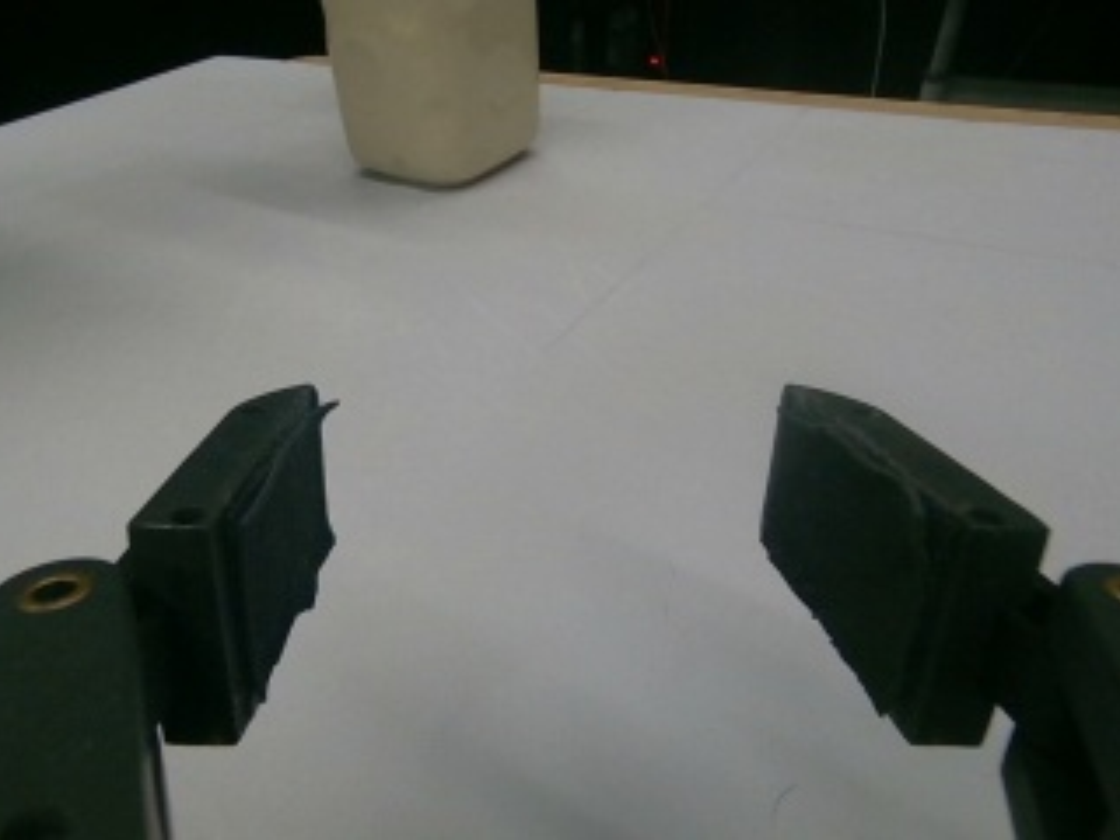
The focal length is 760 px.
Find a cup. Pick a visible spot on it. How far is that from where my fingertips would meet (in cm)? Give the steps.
Where the fingertips would meet: at (545, 464), depth ≈ 11.2 cm
Cup: at (435, 85), depth ≈ 32.8 cm
Ahead = object depth − fingertip depth = 32.8 − 11.2 = 21.6 cm
Right of the fingertips ≈ -3.0 cm
Down from the fingertips ≈ -15.1 cm
Distance = √(ahead² + right² + down²) = √(21.6² + (-3.0)² + (-15.1)²) = 26.5 cm
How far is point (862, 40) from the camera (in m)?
1.440
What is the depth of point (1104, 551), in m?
0.161
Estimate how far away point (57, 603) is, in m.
0.066
